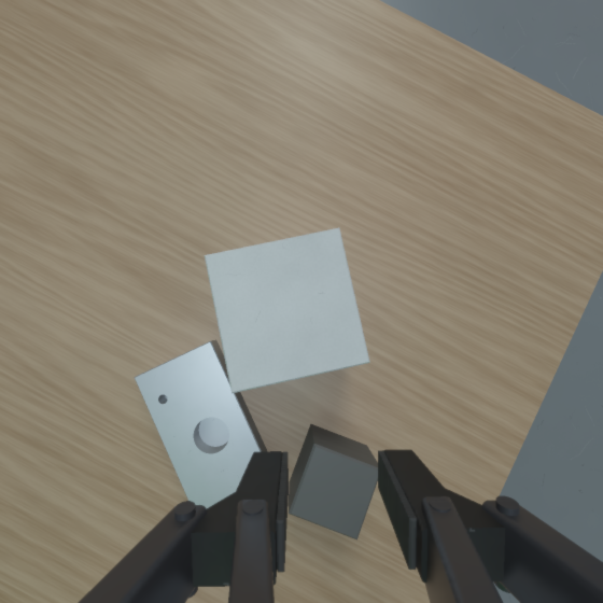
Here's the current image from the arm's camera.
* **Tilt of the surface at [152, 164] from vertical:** 90 degrees
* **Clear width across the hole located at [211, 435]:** 0.017m
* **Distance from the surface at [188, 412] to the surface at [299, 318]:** 0.081m
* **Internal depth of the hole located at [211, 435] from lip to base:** 0.010m
